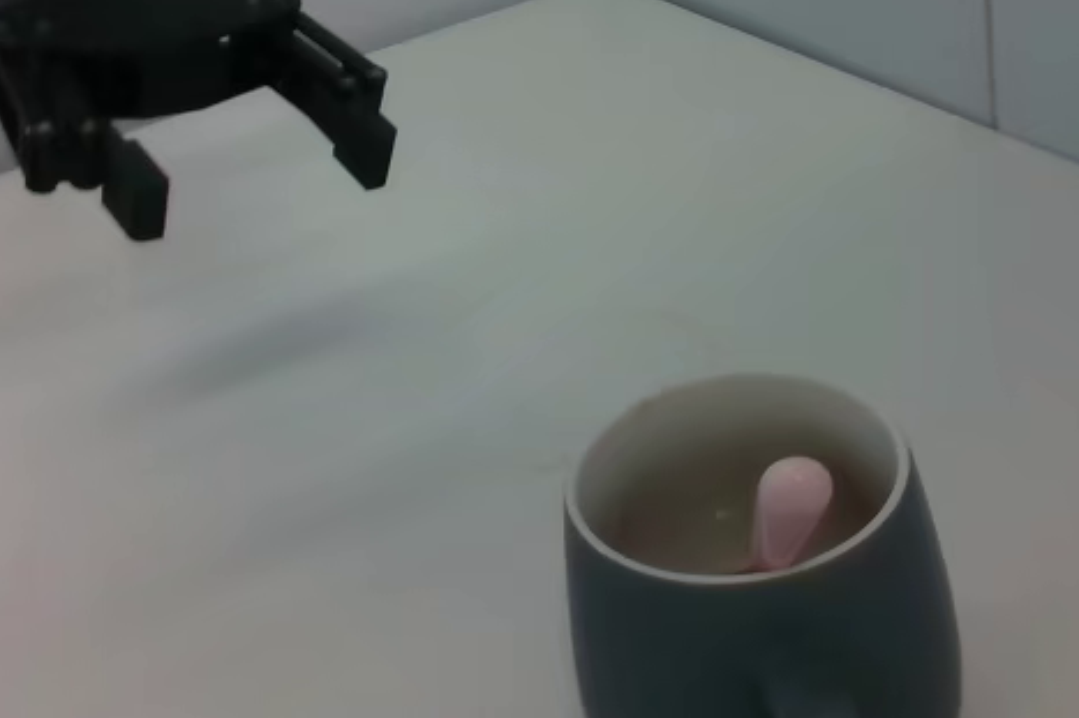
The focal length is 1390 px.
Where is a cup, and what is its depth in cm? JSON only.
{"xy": [708, 684], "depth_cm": 29.3}
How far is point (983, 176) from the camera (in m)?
0.606
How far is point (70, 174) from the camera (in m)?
0.404
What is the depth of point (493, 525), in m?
0.456
